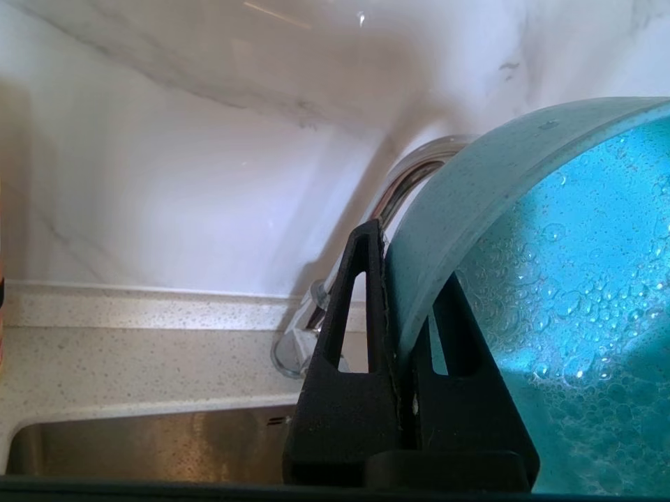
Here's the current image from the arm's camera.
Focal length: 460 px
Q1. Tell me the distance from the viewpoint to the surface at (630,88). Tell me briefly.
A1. Depth: 52.5 centimetres.

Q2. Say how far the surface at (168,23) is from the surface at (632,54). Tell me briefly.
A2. Roughly 48.6 centimetres in a straight line.

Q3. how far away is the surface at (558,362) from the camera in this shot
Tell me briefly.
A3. About 17.7 centimetres from the camera.

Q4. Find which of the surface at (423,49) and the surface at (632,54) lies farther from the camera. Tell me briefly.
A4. The surface at (632,54) sits farther back.

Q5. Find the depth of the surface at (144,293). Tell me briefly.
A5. 47.1 centimetres.

